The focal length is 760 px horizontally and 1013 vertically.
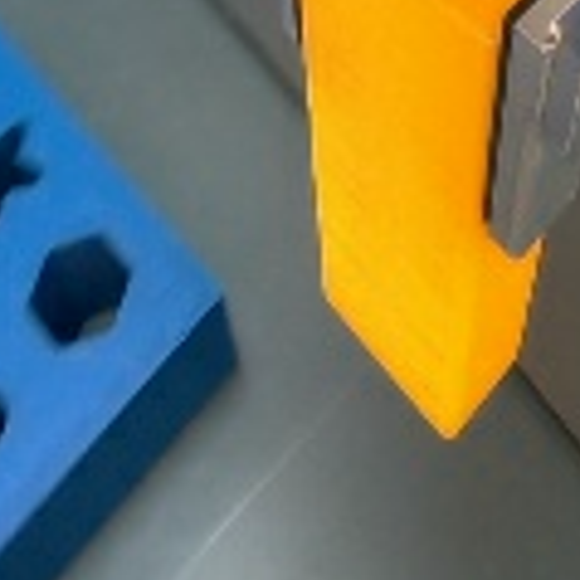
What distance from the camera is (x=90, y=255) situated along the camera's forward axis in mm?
360

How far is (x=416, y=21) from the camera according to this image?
4.59 inches

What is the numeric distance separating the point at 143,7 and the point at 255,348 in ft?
0.633

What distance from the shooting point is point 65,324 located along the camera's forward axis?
375mm

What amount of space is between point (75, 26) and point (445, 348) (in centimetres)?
37.2

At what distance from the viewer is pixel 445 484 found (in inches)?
13.50

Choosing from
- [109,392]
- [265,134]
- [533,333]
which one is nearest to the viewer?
[109,392]

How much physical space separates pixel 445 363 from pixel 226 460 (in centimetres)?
20.7

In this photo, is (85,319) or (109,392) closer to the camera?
(109,392)

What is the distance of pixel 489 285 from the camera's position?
0.488ft

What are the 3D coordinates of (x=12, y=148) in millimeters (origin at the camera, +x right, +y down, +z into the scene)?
(-132, -52, 383)

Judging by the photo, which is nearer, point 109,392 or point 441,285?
point 441,285

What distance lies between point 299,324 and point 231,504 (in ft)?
0.242

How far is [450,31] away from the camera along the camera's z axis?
11.1cm

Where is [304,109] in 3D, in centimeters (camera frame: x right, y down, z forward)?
(0.9, -7.7, 43.1)

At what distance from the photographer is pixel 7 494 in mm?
308

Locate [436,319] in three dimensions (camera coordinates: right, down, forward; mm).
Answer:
(31, 5, 159)

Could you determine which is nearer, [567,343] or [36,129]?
[567,343]

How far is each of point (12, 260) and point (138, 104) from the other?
12.3 centimetres

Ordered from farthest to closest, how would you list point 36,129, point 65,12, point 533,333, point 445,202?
point 65,12 → point 36,129 → point 533,333 → point 445,202

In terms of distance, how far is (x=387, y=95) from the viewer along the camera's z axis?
132 mm

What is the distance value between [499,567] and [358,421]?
0.081 m

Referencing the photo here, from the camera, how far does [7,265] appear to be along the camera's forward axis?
34.8 centimetres
